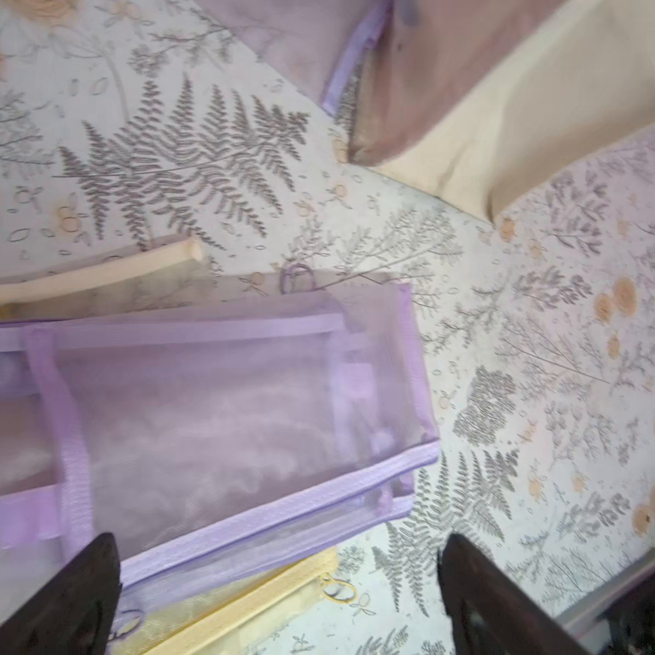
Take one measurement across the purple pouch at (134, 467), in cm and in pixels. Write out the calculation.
True size ≈ 14.2 cm
Edge pixels: (124, 314), (144, 613)
Size in the image = √((144 − 124)² + (613 − 314)²) = 300 px
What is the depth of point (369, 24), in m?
0.257
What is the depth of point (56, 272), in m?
0.197
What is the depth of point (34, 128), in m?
0.196
